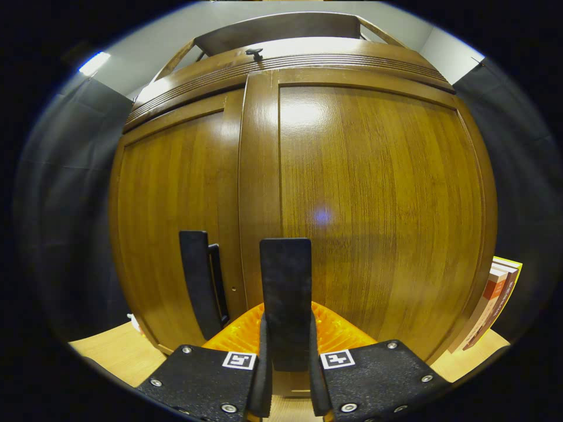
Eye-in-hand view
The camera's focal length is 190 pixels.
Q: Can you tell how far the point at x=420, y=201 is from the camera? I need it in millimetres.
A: Roughly 138 mm
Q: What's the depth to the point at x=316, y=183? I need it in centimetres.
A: Roughly 16.0 cm
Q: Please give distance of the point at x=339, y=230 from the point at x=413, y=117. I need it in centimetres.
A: Roughly 16.1 cm
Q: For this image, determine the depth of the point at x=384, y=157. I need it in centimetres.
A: Roughly 14.7 cm
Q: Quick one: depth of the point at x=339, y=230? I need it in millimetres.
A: Roughly 155 mm
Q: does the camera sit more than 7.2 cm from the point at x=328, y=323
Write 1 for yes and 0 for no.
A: 1
